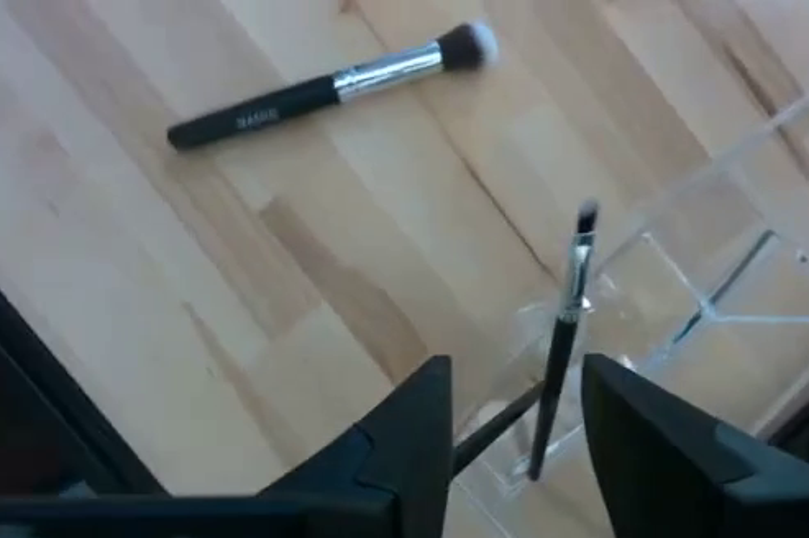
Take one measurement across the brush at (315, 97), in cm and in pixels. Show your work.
Actual span ≈ 13.9 cm
Endpoints: (173, 145), (494, 38)
Apparent span = sqrt((494 - 173)^2 + (145 - 38)^2) = 338 px
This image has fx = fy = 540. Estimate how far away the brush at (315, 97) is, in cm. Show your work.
Depth = focal length * actual span / apparent span = 540 * 13.9 / 338 = 22.2 cm
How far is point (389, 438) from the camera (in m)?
0.070
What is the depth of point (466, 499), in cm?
23.0
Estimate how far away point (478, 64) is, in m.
0.233
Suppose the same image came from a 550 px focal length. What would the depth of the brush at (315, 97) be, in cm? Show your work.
Depth = focal length * actual span / apparent span = 550 * 13.9 / 338 = 22.6 cm
